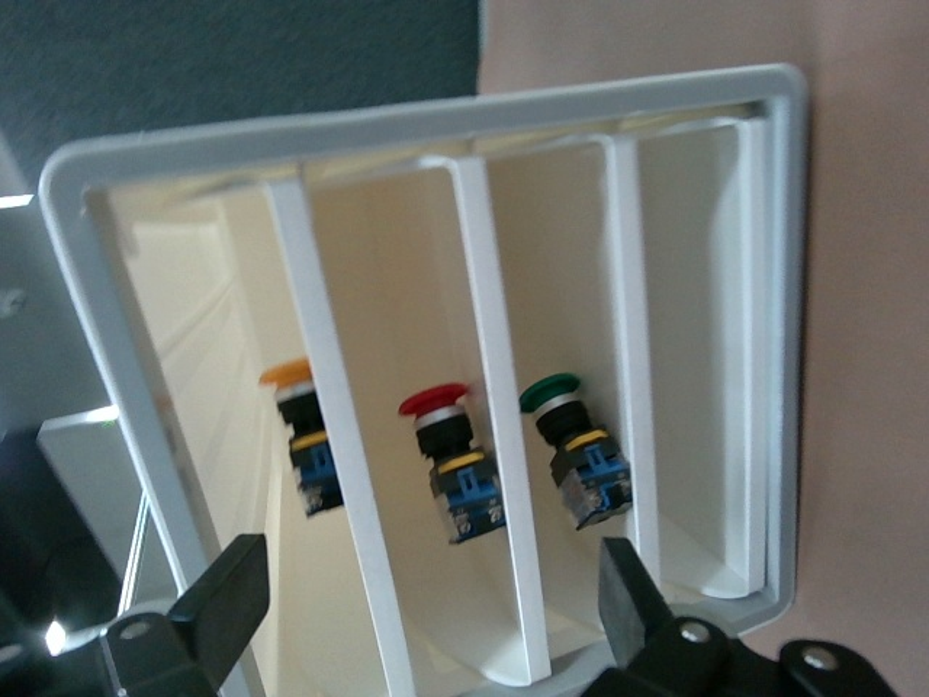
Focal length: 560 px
Is the arm lined up on the white vertical bar seen at (288, 199), give or take 2 inches? Reply YES or NO. NO
In the direction the gripper is pointing, how far off is the white vertical bar seen at (288, 199)? Use a full sentence. To be level with the white vertical bar seen at (288, 199), the gripper must still advance 1.6 inches.
